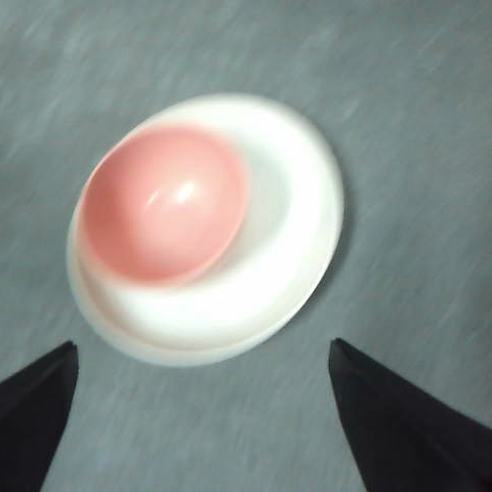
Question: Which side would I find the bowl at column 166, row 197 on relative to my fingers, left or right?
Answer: Left.

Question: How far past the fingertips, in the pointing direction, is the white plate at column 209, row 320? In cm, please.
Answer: 18.3 centimeters.

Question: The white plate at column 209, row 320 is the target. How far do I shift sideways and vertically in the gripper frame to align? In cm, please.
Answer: 0.4 centimeters to the right, 9.7 centimeters down.

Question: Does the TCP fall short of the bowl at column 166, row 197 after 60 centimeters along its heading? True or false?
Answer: False.

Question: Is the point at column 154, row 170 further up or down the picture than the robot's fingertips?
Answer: Up.

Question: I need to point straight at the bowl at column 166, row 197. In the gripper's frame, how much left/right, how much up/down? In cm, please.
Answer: 3.0 centimeters to the left, 2.9 centimeters down.

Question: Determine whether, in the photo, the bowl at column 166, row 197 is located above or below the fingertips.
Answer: Above.

